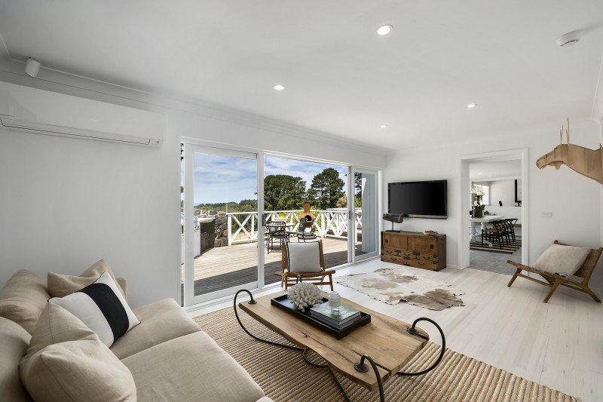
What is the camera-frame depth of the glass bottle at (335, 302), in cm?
210.7
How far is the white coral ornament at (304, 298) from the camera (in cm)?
231.4
